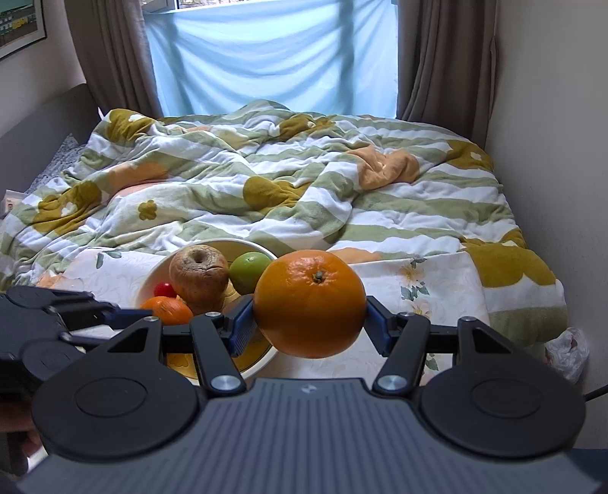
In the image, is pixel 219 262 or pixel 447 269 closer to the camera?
pixel 219 262

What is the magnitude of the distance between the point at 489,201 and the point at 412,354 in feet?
2.540

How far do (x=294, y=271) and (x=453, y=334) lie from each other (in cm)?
6.8

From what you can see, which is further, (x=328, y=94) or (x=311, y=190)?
(x=328, y=94)

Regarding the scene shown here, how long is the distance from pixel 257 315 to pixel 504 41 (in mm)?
1268

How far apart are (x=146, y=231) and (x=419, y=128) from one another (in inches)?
41.39

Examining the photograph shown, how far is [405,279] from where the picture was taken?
33.6 centimetres

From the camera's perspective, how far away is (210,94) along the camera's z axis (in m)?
1.353

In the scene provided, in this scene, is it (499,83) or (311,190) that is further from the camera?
(499,83)

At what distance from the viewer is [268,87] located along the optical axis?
130.6 centimetres

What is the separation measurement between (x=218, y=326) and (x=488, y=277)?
495 millimetres

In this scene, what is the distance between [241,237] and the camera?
654 millimetres

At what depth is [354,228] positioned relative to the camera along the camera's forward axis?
67.0 centimetres

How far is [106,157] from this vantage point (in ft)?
2.939

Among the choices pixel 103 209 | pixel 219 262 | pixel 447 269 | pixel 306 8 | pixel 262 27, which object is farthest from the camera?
pixel 262 27

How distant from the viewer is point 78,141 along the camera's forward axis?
110.0cm

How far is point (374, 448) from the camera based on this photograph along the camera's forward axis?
38mm

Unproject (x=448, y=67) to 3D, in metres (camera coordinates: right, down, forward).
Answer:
(0.614, -0.723, 0.968)

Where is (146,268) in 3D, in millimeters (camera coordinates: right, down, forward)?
(-238, 51, 369)

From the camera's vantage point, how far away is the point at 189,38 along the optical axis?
3.715 feet

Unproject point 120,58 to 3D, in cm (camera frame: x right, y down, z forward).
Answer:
(-95.4, -89.6, 99.9)

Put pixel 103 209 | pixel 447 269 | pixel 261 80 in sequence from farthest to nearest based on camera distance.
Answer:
1. pixel 261 80
2. pixel 103 209
3. pixel 447 269

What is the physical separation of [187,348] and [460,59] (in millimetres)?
1350
